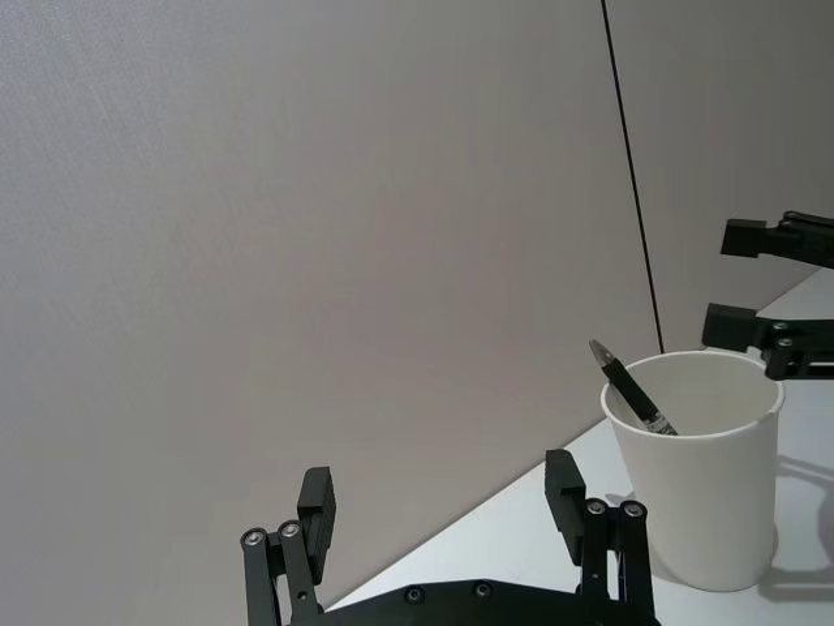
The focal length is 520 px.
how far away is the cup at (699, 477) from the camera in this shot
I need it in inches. 9.9 inches.
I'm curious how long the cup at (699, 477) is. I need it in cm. 13.5 centimetres.
